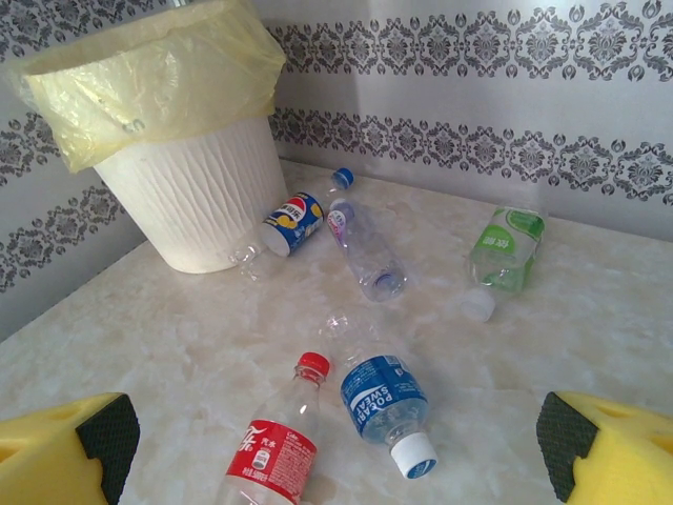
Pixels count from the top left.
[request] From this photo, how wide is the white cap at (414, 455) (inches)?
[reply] 1.2 inches
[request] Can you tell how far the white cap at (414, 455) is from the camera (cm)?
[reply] 30.4 centimeters
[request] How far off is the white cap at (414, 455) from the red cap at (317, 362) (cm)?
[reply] 12.5 centimeters
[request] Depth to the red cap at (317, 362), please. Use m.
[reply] 0.391 meters
